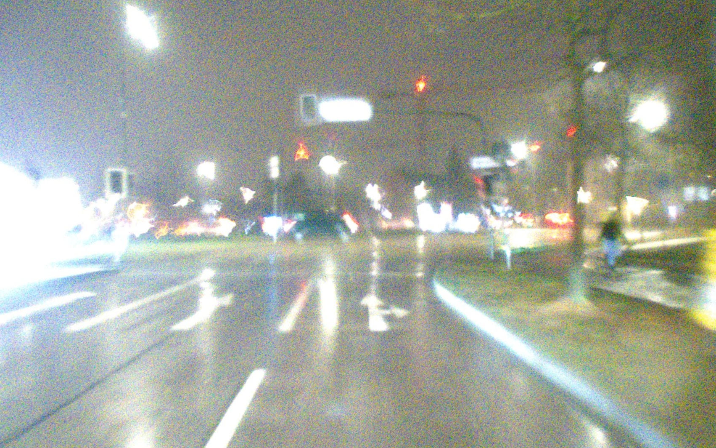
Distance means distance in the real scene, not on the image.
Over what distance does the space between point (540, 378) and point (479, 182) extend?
1972 cm

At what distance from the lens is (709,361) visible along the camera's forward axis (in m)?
6.47

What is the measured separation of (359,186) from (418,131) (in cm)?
305

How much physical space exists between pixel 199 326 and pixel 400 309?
12.2ft

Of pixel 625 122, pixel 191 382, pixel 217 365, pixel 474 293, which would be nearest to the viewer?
pixel 191 382

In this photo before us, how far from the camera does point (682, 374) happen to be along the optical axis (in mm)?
6066

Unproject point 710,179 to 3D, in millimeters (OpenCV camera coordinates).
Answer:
(28938, -3480, 55531)

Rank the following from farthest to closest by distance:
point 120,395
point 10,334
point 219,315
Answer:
point 219,315 → point 10,334 → point 120,395

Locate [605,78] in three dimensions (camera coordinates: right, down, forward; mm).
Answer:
(3852, -2155, 10520)

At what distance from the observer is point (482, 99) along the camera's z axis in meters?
26.0

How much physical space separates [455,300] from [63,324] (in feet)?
23.1

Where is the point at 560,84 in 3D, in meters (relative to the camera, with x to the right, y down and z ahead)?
(3.38, -2.23, 11.32)

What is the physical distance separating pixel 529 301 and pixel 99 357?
696cm

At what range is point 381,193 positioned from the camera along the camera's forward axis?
2636cm

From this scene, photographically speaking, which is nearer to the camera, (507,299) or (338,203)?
(507,299)

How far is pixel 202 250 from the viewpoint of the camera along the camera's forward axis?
31020mm

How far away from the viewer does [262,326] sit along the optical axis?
33.0 ft

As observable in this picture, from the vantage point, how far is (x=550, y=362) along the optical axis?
722 centimetres

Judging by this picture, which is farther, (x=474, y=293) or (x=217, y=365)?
(x=474, y=293)

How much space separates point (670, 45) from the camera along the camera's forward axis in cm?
1013

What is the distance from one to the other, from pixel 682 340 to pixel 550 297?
4296 millimetres

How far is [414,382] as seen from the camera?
6.78m

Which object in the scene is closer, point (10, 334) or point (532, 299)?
point (10, 334)
